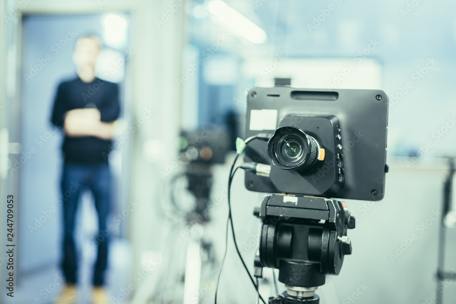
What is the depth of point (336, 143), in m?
1.00
